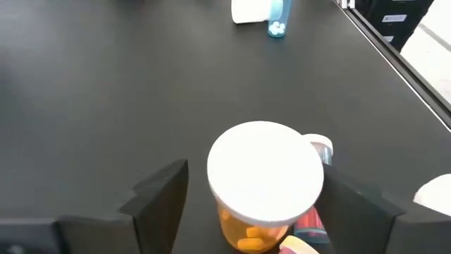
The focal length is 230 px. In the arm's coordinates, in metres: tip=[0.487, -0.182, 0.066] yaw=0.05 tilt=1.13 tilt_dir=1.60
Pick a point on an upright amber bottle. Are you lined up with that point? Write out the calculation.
Upright amber bottle: pixel (266, 186)
Going straight down, the gripper lands at: (248, 169)
Offset right in the image ~ 0.003 m
Offset up in the image ~ -0.021 m
Image right, in the arm's axes = (cos(yaw), sin(yaw)) = (cos(0.05), sin(0.05)) = (0.999, 0.050)
Image up, in the arm's axes = (-sin(yaw), cos(yaw)) = (-0.050, 0.999)
Move = offset right * image right + offset up * image up = 0.003 * (0.999, 0.050) + (-0.021) * (-0.050, 0.999) = (0.004, -0.021) m
Goal = tip + move = (0.487, -0.182) + (0.004, -0.021) = (0.491, -0.203) m
Distance to move = sqrt(0.004**2 + (-0.021)**2) = 0.021 m
Lined up (within 0.02 m)? 0.021 >= 0.02, so no
